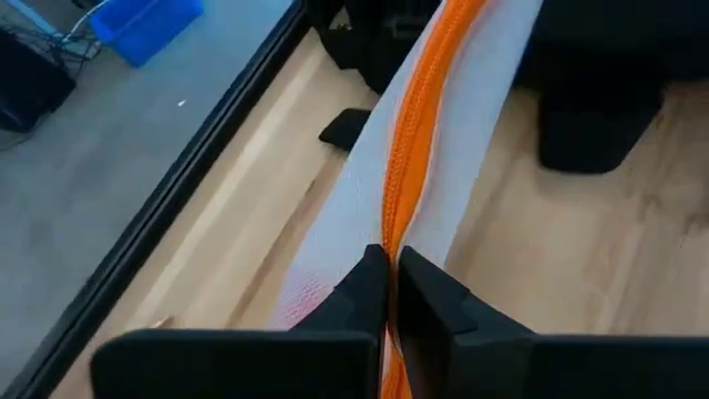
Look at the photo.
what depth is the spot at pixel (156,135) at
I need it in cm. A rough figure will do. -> 184 cm.
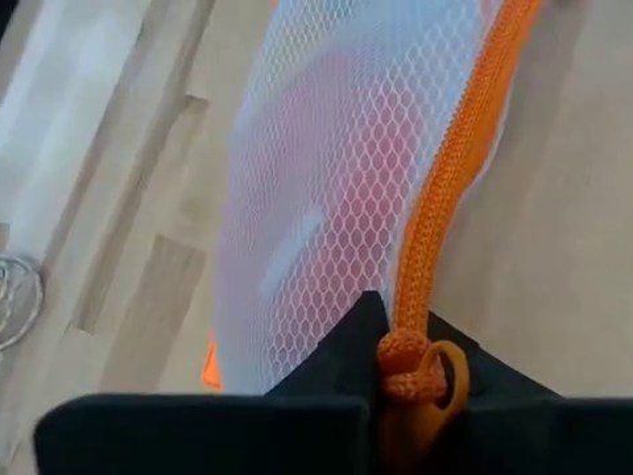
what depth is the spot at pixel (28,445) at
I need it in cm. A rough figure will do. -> 30 cm.
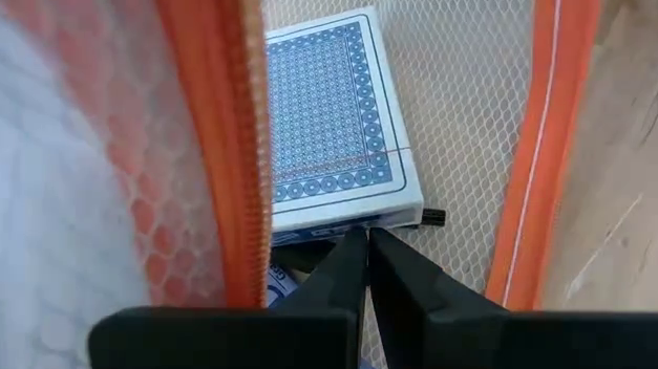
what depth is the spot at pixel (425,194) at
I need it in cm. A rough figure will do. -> 13 cm.
